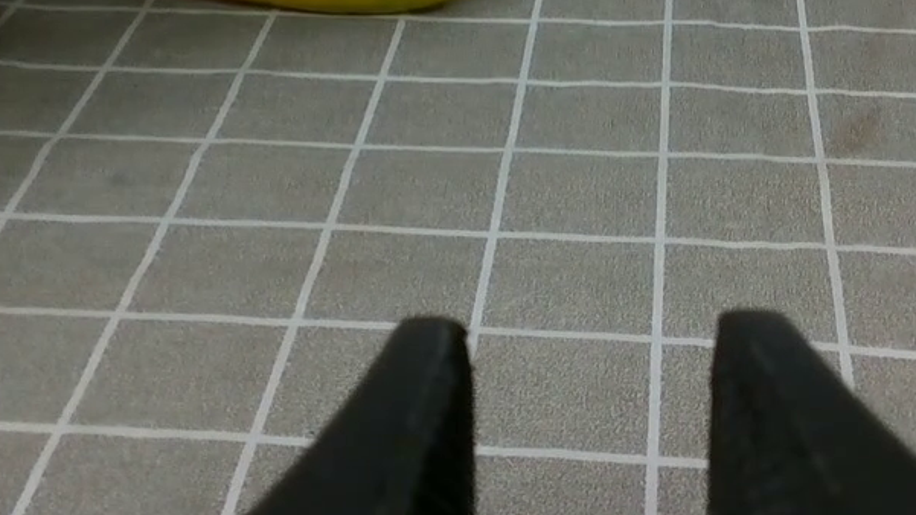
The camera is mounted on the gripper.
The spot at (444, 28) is 0.000m above the work surface.
